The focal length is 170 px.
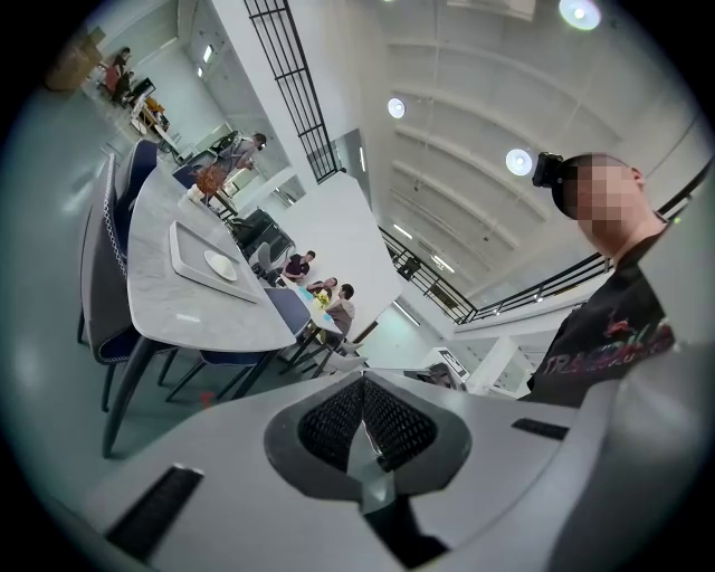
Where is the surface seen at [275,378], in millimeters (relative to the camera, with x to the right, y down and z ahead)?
(-871, 944, 1530)

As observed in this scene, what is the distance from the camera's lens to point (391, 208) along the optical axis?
770.8 centimetres

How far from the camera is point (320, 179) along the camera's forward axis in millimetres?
4603

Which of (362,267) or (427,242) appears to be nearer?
(362,267)

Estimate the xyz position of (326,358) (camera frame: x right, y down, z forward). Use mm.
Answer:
(-299, 651, 1477)

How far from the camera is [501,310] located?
10.782 feet

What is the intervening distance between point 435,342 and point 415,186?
577.2cm

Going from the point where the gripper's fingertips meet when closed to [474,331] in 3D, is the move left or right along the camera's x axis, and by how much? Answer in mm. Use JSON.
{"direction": "right", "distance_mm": 2423}

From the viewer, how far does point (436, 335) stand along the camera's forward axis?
464.4cm

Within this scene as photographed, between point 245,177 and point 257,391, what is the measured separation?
7057 millimetres

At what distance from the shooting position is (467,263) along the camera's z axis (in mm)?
6566

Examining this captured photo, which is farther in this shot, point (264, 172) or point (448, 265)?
point (448, 265)

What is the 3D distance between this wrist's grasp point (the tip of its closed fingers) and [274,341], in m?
0.56

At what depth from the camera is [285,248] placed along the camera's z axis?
343.7 centimetres

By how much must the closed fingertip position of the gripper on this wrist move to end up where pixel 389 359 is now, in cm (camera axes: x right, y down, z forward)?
(84.7, 198.2, 443.5)

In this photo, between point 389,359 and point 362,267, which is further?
point 389,359

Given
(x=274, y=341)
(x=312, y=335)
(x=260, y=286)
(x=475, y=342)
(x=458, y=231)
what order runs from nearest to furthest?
(x=274, y=341), (x=260, y=286), (x=312, y=335), (x=475, y=342), (x=458, y=231)

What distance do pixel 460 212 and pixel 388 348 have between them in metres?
5.33

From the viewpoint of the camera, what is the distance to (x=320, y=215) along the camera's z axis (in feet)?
13.15

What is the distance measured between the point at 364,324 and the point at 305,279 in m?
1.57

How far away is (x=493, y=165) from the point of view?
339.5cm

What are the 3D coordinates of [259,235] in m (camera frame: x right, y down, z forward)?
(-2.164, -1.146, 3.283)

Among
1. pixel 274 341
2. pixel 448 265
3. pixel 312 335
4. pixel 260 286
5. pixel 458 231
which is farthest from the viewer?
pixel 448 265

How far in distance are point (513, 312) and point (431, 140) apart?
17.574 ft

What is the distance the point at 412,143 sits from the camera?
4.63 meters

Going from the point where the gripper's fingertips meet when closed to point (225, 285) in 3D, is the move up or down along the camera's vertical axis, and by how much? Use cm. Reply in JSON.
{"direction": "up", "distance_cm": 6.1}

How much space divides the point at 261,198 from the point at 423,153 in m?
5.32
